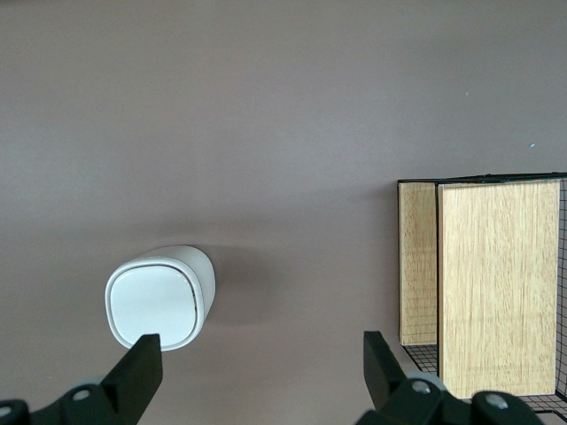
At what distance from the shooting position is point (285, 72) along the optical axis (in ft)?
1.895

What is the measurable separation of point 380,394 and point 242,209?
0.502 metres

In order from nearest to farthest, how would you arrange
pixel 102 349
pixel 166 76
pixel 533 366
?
pixel 533 366 → pixel 166 76 → pixel 102 349

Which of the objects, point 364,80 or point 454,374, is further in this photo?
point 364,80

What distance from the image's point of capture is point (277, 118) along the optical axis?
0.584 metres

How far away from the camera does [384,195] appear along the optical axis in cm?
59.9

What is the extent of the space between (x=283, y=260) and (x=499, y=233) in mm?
332

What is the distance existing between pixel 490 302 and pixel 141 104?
610 millimetres

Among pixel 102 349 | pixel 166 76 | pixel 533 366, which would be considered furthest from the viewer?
pixel 102 349

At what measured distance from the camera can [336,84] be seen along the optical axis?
0.581 meters

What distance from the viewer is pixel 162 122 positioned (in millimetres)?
581

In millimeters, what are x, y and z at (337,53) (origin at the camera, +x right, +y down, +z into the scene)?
(86, -271, 577)

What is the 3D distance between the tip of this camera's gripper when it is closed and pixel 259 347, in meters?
0.503

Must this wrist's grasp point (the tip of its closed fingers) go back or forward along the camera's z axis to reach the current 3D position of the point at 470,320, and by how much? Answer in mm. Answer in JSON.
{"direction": "forward", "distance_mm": 288}

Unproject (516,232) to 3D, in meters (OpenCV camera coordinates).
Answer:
(0.294, 0.025, 0.433)

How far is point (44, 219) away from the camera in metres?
0.591

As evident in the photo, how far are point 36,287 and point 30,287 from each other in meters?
0.011

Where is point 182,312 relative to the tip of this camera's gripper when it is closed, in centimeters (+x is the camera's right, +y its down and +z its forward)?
(-13.4, 8.4, 31.3)

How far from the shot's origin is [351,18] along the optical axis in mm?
572

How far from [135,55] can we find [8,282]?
1.497 feet

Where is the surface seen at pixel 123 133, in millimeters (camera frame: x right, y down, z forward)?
(-280, -137, 581)

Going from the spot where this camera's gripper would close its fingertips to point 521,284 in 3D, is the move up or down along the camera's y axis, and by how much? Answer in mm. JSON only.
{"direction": "down", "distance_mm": 40}

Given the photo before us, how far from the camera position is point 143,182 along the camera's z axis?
0.589 meters

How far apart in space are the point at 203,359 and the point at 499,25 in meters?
0.783

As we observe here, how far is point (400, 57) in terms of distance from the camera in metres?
0.579

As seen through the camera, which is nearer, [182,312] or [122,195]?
[182,312]

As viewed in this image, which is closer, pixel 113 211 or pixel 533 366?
pixel 533 366
